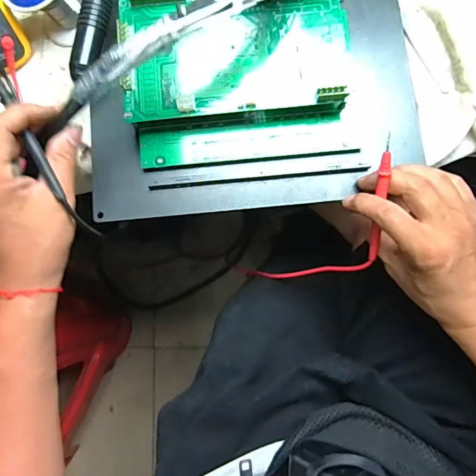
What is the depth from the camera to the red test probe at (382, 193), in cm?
36.2
